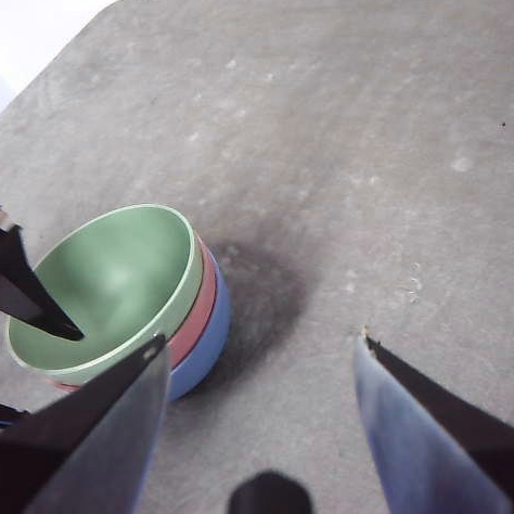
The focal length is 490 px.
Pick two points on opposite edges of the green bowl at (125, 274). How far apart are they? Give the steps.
Physical size ≈ 14.4 cm
Opposite edges: (7, 344), (198, 243)
Size in the image = √((198 - 7)² + (344 - 243)²) = 216 px
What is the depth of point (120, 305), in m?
0.429
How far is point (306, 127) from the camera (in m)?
0.538
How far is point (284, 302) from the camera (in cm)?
41.9
